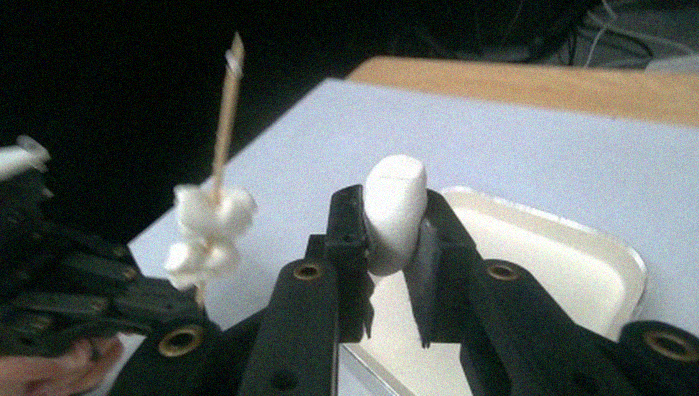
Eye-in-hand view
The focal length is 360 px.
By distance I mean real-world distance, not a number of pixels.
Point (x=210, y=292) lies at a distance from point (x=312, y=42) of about ninety centimetres.
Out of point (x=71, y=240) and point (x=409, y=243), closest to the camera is point (x=409, y=243).
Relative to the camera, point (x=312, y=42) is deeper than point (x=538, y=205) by seventy-eight centimetres.
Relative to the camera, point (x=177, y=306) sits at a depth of seventeen centimetres.
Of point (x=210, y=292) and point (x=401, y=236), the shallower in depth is point (x=401, y=236).
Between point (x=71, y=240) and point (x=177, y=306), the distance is eight centimetres.
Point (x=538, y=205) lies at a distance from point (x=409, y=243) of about twenty-two centimetres.
